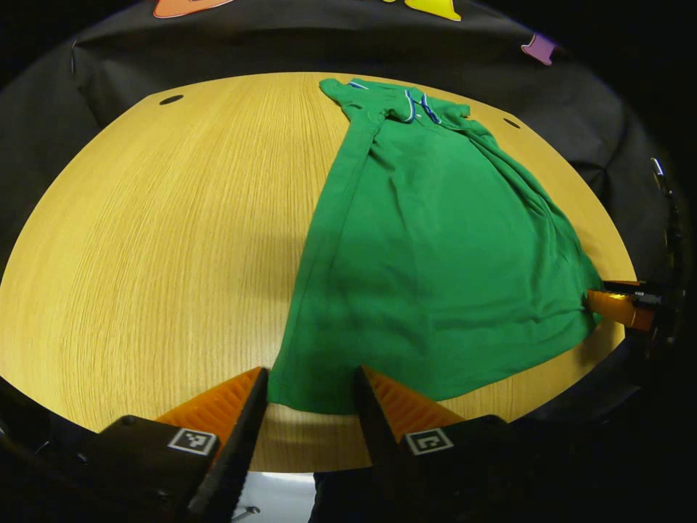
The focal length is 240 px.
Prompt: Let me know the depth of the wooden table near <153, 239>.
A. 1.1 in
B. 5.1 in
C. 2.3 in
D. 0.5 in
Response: B.

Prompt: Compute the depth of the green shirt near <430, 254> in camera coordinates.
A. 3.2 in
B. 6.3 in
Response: B.

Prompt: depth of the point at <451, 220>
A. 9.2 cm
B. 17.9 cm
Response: B.

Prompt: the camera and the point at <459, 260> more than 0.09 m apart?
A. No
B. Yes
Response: B.

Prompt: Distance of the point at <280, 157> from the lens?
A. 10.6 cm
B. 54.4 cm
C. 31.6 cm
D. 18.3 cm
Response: D.

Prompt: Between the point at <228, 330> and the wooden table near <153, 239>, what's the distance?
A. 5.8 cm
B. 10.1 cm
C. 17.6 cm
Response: B.

